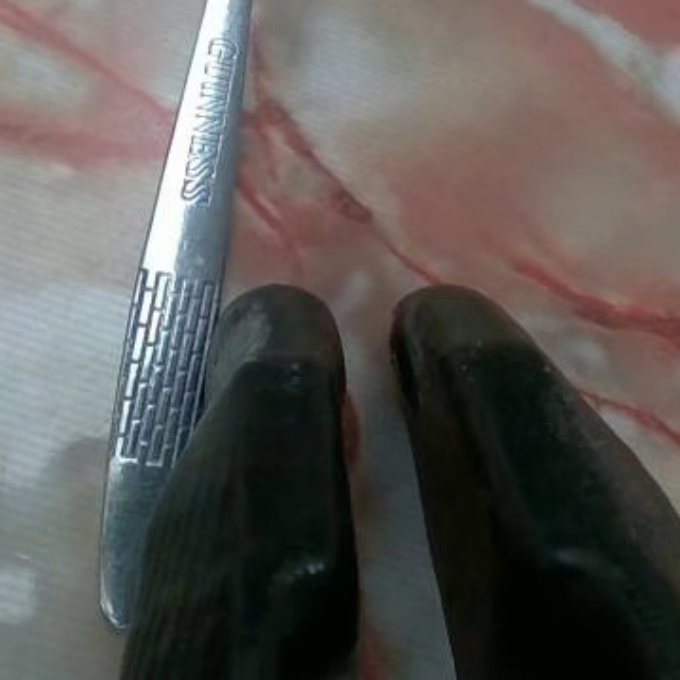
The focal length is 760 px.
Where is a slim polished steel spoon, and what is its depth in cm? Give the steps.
Pixel: (173, 311)
Edge pixels: (150, 229), (228, 243)
Span in pixels = sqrt((228 - 150)^2 + (243 - 229)^2) = 79 px
True span ≈ 1.2 cm
Distance from the camera = focal length * true span / span in pixels = 760 * 1.2 / 79 = 11.5 cm
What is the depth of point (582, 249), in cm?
12.4
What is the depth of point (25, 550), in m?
0.094
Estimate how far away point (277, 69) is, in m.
0.122
